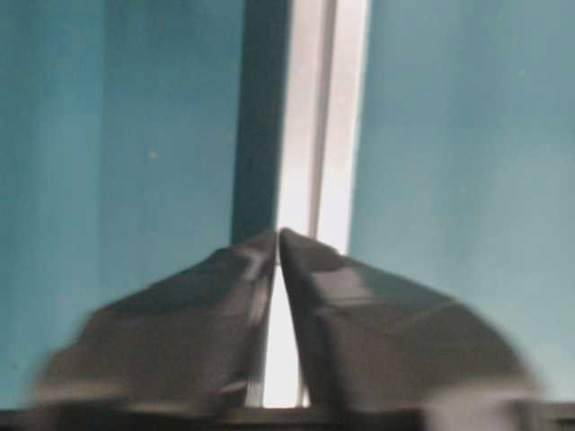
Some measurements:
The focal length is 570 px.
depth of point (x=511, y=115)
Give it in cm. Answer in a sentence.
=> From the lens, point (x=511, y=115) is about 29.6 cm away.
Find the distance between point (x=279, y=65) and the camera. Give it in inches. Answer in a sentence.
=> From where the picture was taken, point (x=279, y=65) is about 11.5 in away.
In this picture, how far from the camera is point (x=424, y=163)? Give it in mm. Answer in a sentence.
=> Measured from the camera, point (x=424, y=163) is 300 mm away.
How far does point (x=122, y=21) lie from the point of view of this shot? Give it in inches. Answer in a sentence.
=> From the lens, point (x=122, y=21) is about 11.3 in away.
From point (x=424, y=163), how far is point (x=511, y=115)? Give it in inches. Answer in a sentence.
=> As the crow flies, point (x=424, y=163) to point (x=511, y=115) is 2.0 in.
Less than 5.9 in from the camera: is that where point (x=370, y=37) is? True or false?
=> False
